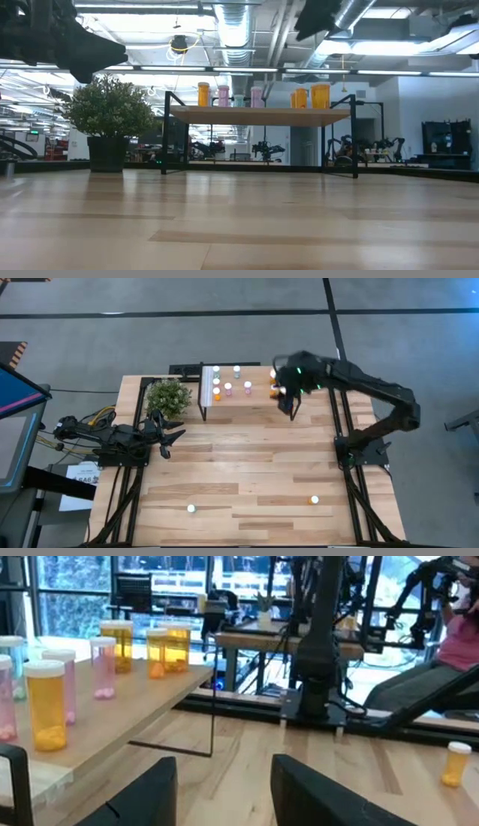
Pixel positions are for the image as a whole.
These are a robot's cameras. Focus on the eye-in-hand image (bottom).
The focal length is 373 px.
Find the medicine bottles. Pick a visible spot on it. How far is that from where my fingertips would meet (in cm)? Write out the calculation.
Where the fingertips would meet: pixel (224, 773), depth ≈ 11.0 cm
Medicine bottles: pixel (45, 704), depth ≈ 25.5 cm
Ahead = object depth - fingertip depth = 25.5 - 11.0 = 14.5 cm
Right of the fingertips ≈ -10.8 cm
Down from the fingertips ≈ -2.1 cm
Distance = sqrt(ahead^2 + right^2 + down^2) = sqrt(14.5^2 + (-10.8)^2 + (-2.1)^2) = 18.2 cm
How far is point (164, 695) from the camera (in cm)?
40.7
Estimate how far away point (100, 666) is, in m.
0.380
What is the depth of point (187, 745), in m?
0.641
